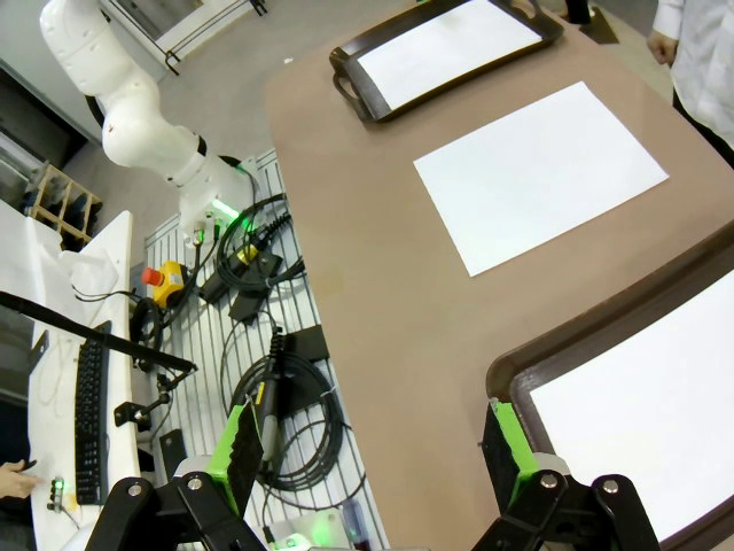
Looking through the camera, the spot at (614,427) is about 348 mm away.
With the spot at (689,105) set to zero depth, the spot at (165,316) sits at 339 mm.
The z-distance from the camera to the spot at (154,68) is 3549 mm.
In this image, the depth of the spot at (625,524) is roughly 68 mm.
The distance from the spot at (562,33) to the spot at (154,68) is 4395 mm.
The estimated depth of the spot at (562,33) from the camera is 545 mm.
